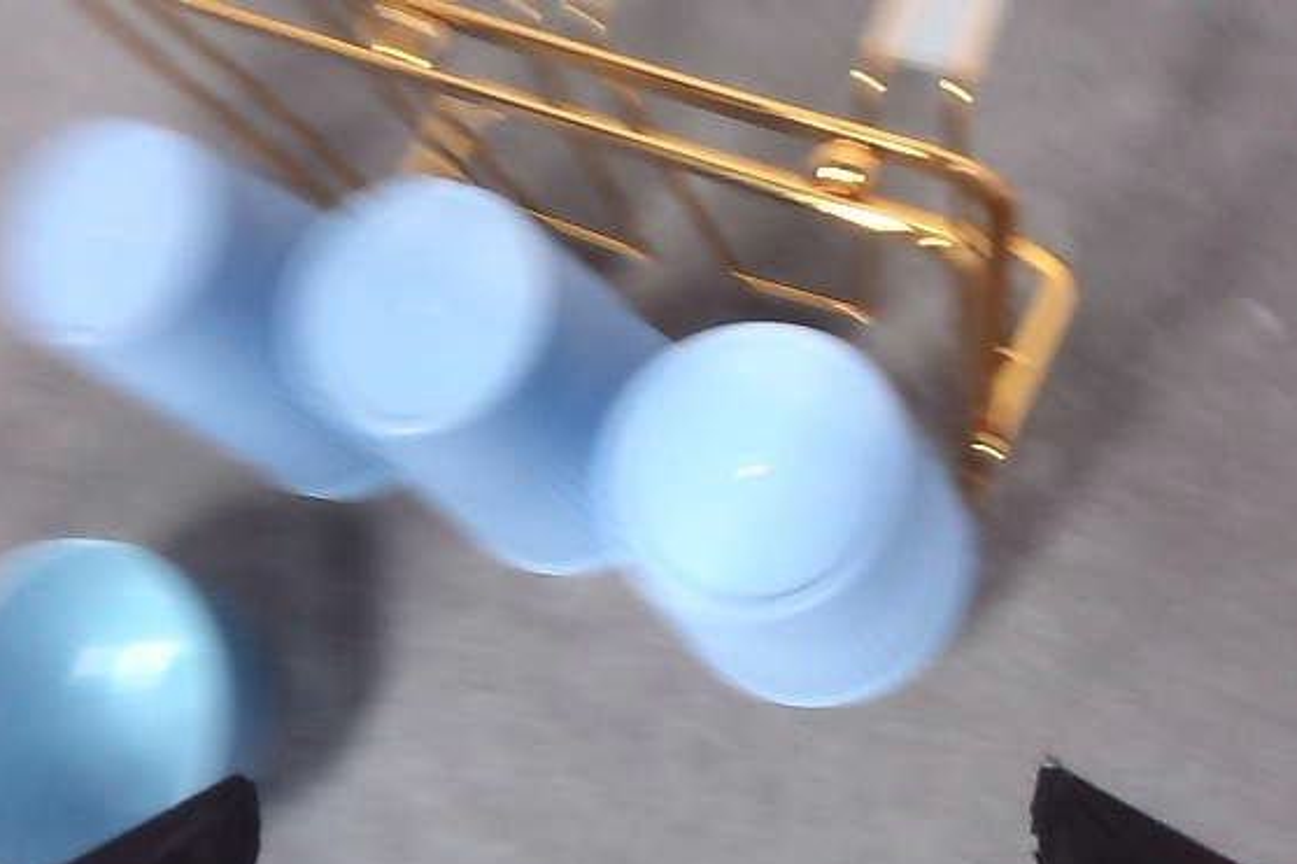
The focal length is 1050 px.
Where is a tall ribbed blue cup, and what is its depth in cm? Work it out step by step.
Position in the image: (448, 336)
Edges: (400, 469), (571, 260)
Size in the image = √((571 - 400)² + (469 - 260)²) = 270 px
Real size ≈ 5.8 cm
Depth = focal length × real size / size in the image = 1050 × 5.8 / 270 = 22.6 cm
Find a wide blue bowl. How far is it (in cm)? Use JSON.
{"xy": [80, 692], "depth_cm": 39.0}
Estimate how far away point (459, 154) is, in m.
0.389
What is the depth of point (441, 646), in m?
0.368
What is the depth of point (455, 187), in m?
0.218
